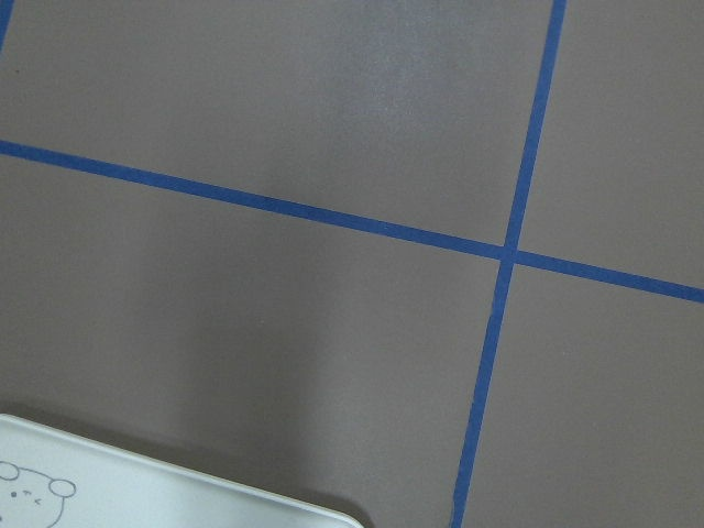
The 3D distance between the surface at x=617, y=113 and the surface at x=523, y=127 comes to 7 centimetres.
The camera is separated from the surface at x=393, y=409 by 37 centimetres.
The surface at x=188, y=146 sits 37 centimetres from the camera.
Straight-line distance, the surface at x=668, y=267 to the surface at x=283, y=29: 33 centimetres.
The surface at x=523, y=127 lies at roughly 37 centimetres from the camera.
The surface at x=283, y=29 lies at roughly 37 centimetres from the camera.
